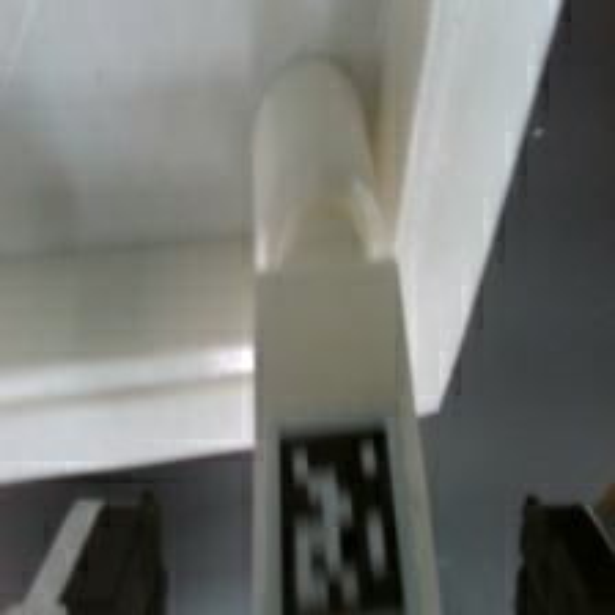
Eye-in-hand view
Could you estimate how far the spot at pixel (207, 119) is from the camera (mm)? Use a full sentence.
In camera coordinates, the spot at pixel (207, 119) has a depth of 121 millimetres.
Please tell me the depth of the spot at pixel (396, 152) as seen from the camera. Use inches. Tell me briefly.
The spot at pixel (396, 152) sits 4.1 inches from the camera.
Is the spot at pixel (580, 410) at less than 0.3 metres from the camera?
yes
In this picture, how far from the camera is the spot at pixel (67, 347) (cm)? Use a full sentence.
Seen from the camera, the spot at pixel (67, 347) lies at a depth of 12.1 centimetres.
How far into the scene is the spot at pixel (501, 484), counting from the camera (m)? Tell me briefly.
The depth of the spot at pixel (501, 484) is 0.250 metres.
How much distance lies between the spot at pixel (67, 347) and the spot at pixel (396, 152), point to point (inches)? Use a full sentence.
A straight line from the spot at pixel (67, 347) to the spot at pixel (396, 152) would be 3.7 inches long.
